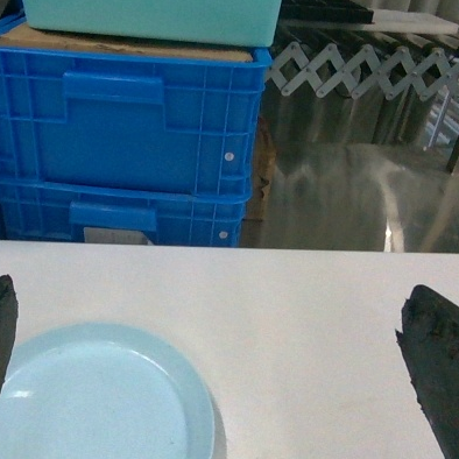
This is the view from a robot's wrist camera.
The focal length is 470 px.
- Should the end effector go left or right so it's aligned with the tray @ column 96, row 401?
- left
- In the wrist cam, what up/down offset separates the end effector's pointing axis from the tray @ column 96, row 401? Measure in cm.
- down by 25.7 centimetres
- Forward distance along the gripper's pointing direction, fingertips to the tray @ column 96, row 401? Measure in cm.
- 15.4 centimetres
